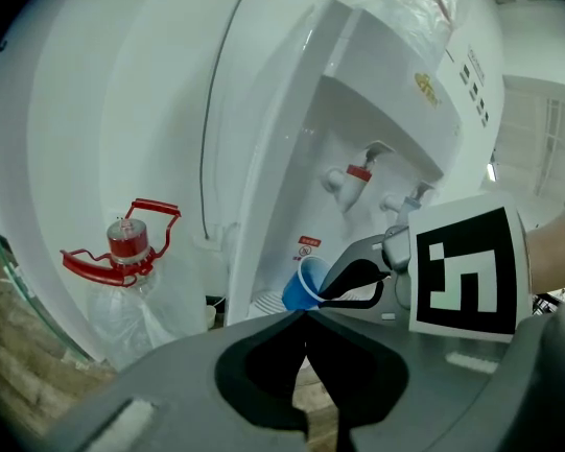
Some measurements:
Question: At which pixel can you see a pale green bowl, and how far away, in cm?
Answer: This photo doesn't show any pale green bowl.

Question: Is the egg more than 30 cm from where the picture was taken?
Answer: I don't see an egg.

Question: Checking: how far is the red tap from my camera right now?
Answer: Approximately 13.2 cm

